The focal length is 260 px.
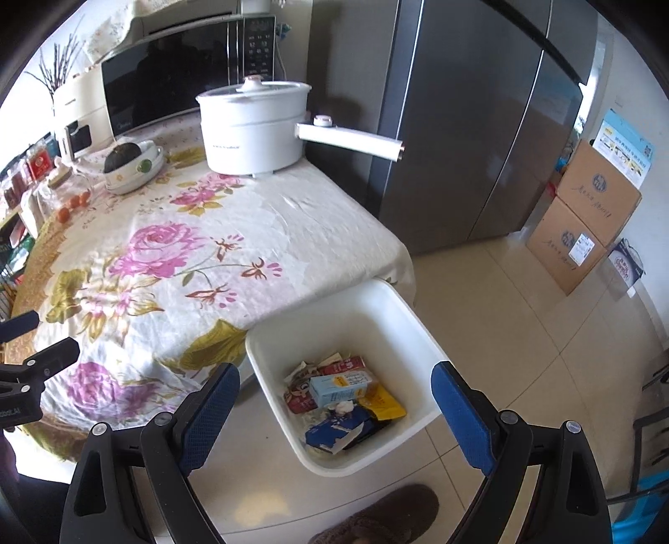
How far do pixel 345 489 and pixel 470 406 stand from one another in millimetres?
482

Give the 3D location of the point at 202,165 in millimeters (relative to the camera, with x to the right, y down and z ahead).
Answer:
(-312, -298, 487)

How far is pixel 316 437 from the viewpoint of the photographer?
0.376 m

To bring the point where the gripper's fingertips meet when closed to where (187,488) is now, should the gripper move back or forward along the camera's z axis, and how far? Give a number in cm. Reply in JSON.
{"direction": "back", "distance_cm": 8.8}

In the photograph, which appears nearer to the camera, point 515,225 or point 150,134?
point 150,134

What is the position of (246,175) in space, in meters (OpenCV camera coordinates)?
(-0.182, -0.239, 0.458)

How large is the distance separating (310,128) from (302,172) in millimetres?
97

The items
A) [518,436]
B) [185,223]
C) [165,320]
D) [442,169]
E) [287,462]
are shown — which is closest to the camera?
[518,436]

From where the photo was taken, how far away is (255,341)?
31.7 cm

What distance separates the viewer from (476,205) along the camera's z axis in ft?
2.201

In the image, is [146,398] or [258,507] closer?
[146,398]

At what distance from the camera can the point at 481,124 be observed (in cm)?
43.3

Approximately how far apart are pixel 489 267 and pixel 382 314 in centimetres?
64.4

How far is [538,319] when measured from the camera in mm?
696

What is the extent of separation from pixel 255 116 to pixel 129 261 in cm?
31.6

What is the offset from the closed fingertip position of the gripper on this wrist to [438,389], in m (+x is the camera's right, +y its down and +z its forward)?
(0.043, 0.005, -0.029)

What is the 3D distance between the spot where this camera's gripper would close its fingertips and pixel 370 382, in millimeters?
344

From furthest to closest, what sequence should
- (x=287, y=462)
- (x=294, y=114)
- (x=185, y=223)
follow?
1. (x=287, y=462)
2. (x=294, y=114)
3. (x=185, y=223)

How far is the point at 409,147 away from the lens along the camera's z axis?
438mm

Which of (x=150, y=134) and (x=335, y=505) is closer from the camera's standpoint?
(x=335, y=505)

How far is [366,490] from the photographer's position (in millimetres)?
406

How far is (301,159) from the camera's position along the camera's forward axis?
52.5cm

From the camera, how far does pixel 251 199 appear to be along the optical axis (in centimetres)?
40.8

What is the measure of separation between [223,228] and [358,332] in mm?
297

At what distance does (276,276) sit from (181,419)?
0.248 metres

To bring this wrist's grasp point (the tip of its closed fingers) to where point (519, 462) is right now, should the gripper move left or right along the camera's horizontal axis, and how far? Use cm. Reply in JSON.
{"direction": "right", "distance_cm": 5.0}

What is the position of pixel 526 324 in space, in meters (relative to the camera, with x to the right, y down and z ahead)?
(0.631, 0.099, 0.680)
